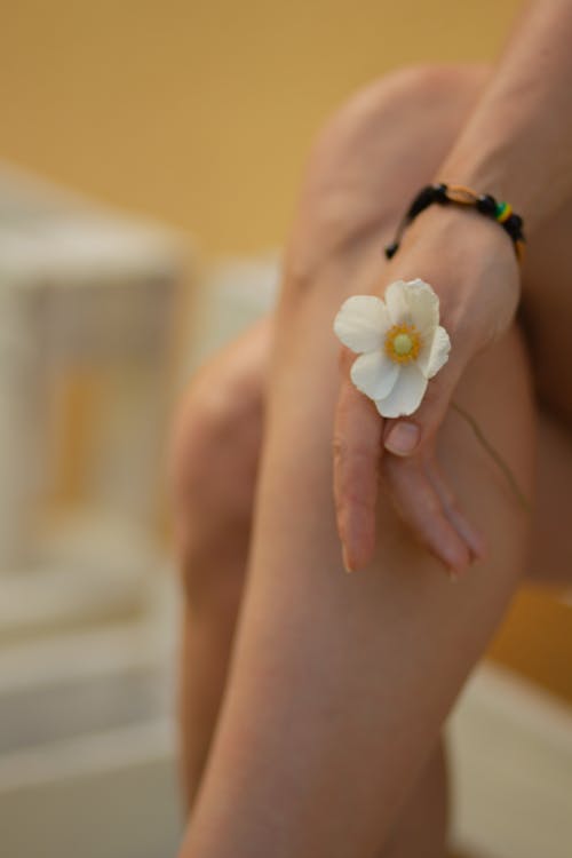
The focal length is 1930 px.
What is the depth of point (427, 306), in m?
0.87
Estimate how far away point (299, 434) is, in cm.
97.1
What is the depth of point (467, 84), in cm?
106.4
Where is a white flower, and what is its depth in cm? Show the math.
Location: (395, 344)
Endpoints: (394, 283), (395, 416)
Apparent size = √((395 - 394)² + (416 - 283)²) = 133 px
Physical size ≈ 6.1 cm
Distance = focal length · physical size / apparent size = 1930 · 6.1 / 133 = 88.5 cm
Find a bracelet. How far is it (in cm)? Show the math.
Location: (462, 200)
Endpoints: (408, 208), (522, 219)
Apparent size = √((522 - 408)² + (219 - 208)²) = 115 px
Physical size ≈ 5.5 cm
Distance = focal length · physical size / apparent size = 1930 · 5.5 / 115 = 92.3 cm
